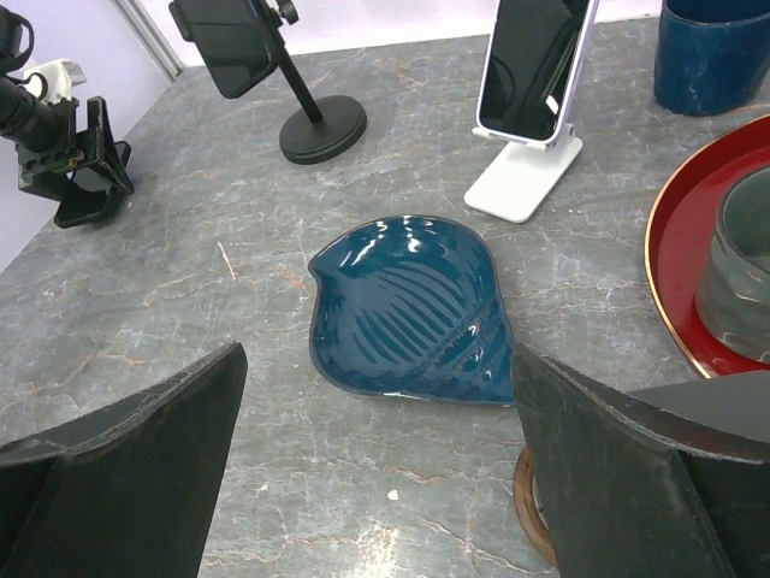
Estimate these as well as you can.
How far does the arm still need to advance before the fingertips are even with the blue dish at pixel (410, 322)?
1) 0.140 metres 2) 0.231 metres 3) 0.085 metres
=> 1) 0.140 metres
Guess how far the phone at pixel (538, 36) is from the lens.
1) 0.520 metres 2) 0.346 metres
=> 2) 0.346 metres
is the phone at pixel (538, 36) on the gripper's right side
1) No 2) Yes
=> 2) Yes
Is the blue dish at pixel (410, 322) located on the left relative to the gripper in this image?
1) Yes 2) No
=> 2) No
